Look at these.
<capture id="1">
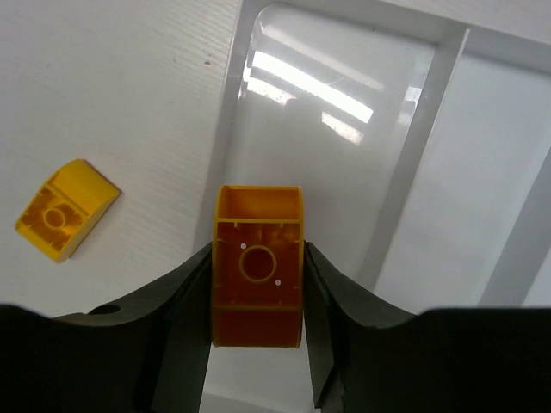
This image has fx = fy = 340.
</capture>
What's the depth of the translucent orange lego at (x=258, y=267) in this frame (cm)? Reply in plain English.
The translucent orange lego at (x=258, y=267) appears at a camera distance of 13.3 cm.
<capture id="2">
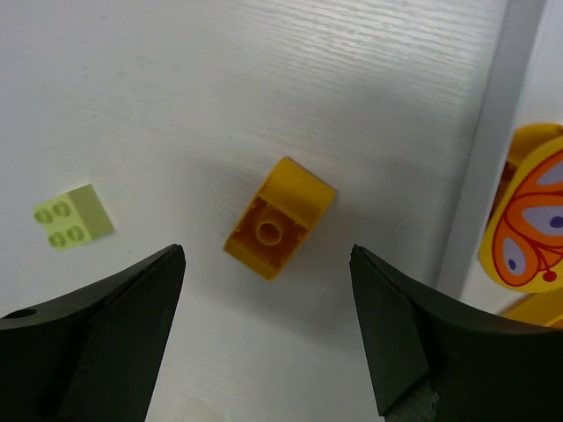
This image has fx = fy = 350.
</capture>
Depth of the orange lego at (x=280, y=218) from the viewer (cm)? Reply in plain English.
The z-distance from the camera to the orange lego at (x=280, y=218) is 16.7 cm.
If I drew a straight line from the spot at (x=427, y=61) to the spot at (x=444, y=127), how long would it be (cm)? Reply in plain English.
Taking depth into account, the spot at (x=427, y=61) and the spot at (x=444, y=127) are 2.9 cm apart.
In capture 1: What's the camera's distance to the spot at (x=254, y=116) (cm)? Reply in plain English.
In camera coordinates, the spot at (x=254, y=116) has a depth of 19.5 cm.
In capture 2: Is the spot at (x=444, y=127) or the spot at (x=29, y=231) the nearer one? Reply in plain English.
Between the spot at (x=29, y=231) and the spot at (x=444, y=127), the nearer to the camera turns out to be the spot at (x=444, y=127).
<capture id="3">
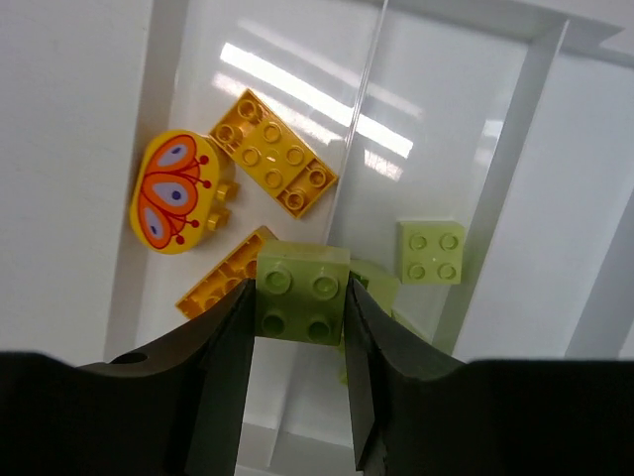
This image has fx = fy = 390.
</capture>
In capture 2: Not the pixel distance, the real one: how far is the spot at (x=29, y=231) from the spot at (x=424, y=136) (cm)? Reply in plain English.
Between the spot at (x=29, y=231) and the spot at (x=424, y=136), the distance is 26.2 cm.
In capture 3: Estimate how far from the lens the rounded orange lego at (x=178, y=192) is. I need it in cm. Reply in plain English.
In camera coordinates, the rounded orange lego at (x=178, y=192) has a depth of 19.1 cm.
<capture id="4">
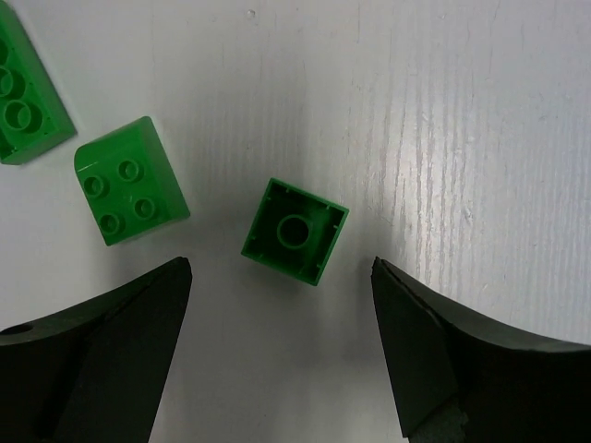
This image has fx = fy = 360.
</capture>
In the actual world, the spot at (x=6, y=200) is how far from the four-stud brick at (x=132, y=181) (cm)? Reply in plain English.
The distance from the spot at (x=6, y=200) to the four-stud brick at (x=132, y=181) is 7.9 cm.
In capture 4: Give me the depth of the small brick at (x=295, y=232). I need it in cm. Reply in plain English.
The camera is separated from the small brick at (x=295, y=232) by 13.8 cm.
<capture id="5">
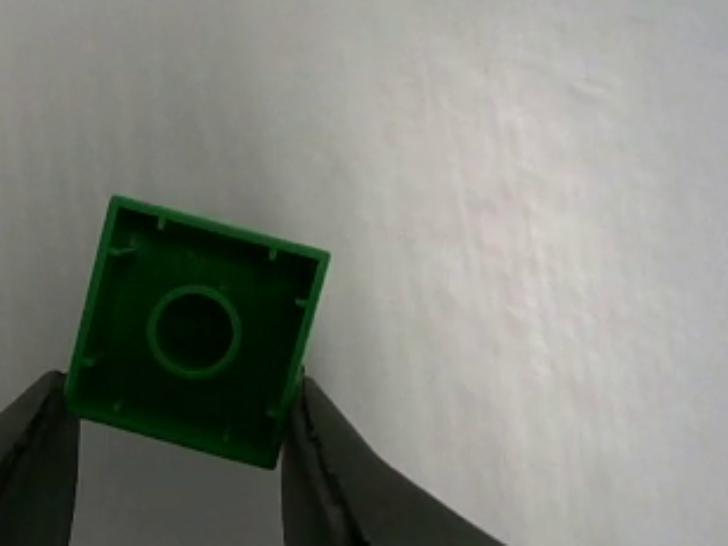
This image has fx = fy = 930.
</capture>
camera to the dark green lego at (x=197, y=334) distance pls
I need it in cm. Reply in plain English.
The distance from the camera to the dark green lego at (x=197, y=334) is 13.0 cm.
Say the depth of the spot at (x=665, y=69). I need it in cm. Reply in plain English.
Along the camera's viewing axis, the spot at (x=665, y=69) is 17.0 cm out.
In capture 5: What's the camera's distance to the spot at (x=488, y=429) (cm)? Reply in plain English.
As far as I can tell, the spot at (x=488, y=429) is 17.0 cm from the camera.
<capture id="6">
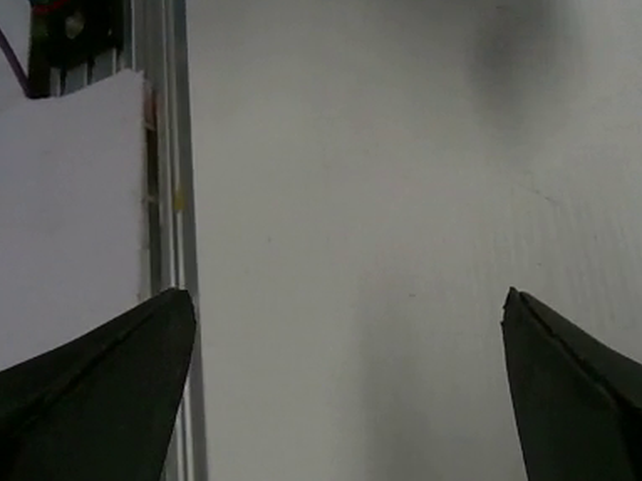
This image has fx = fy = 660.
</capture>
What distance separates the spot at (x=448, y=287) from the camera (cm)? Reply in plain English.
The spot at (x=448, y=287) is at a depth of 29.9 cm.
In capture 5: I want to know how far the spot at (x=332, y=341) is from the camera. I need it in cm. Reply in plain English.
The image puts the spot at (x=332, y=341) at a depth of 16.9 cm.
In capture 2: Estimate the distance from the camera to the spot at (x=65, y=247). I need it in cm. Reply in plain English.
The z-distance from the camera to the spot at (x=65, y=247) is 21.2 cm.
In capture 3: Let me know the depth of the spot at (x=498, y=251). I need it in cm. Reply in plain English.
As far as I can tell, the spot at (x=498, y=251) is 22.2 cm from the camera.
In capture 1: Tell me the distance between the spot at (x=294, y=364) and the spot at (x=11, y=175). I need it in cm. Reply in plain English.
As the crow flies, the spot at (x=294, y=364) to the spot at (x=11, y=175) is 22.5 cm.
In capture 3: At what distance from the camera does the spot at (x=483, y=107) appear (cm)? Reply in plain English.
The spot at (x=483, y=107) lies at roughly 20.6 cm from the camera.
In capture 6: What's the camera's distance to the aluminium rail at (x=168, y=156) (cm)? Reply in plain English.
The range from the camera to the aluminium rail at (x=168, y=156) is 42.3 cm.
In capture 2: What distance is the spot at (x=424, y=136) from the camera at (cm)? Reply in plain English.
Measured from the camera, the spot at (x=424, y=136) is 15.6 cm away.
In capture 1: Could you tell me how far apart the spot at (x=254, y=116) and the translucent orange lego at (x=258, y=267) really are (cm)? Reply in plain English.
Going straight from the spot at (x=254, y=116) to the translucent orange lego at (x=258, y=267) covers 9.9 cm.
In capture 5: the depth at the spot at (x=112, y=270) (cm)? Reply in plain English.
In camera coordinates, the spot at (x=112, y=270) has a depth of 12.7 cm.
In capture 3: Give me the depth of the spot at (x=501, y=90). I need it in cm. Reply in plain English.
From the lens, the spot at (x=501, y=90) is about 20.4 cm away.
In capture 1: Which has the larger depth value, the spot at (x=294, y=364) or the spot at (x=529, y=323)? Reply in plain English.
Given the spot at (x=294, y=364) and the spot at (x=529, y=323), the farther one from the lens is the spot at (x=294, y=364).
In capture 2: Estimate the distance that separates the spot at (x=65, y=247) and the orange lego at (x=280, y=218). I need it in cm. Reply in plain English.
The distance separating the spot at (x=65, y=247) and the orange lego at (x=280, y=218) is roughly 14.2 cm.
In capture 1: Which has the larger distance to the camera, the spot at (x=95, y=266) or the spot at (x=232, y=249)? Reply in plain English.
Of the spot at (x=95, y=266) and the spot at (x=232, y=249), the one sitting further away is the spot at (x=95, y=266).
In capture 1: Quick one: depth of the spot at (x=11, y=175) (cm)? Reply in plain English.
The spot at (x=11, y=175) has a depth from the camera of 21.4 cm.
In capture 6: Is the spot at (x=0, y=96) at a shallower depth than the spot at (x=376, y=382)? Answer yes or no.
no
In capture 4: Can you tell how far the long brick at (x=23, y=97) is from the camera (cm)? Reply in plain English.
From the lens, the long brick at (x=23, y=97) is about 15.6 cm away.
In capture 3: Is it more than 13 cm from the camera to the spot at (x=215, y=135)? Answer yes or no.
yes
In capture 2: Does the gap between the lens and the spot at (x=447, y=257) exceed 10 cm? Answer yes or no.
yes
